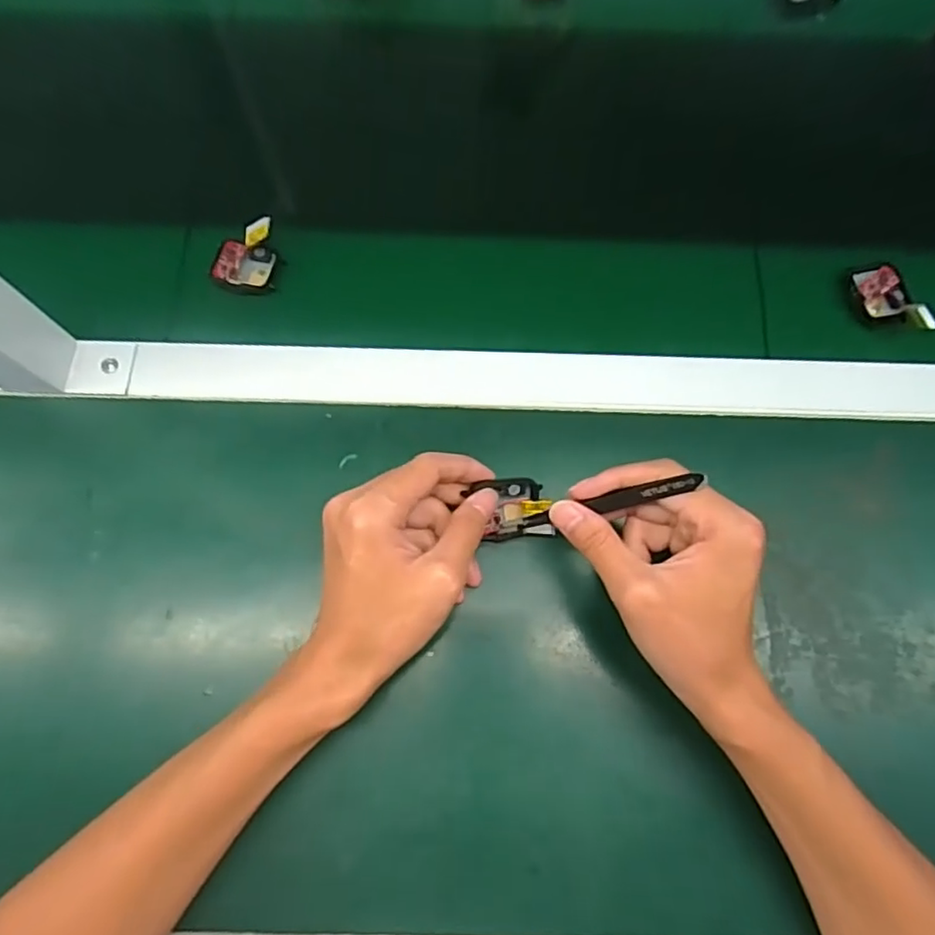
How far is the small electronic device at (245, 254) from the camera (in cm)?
43.5
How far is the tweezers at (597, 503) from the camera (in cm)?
33.4
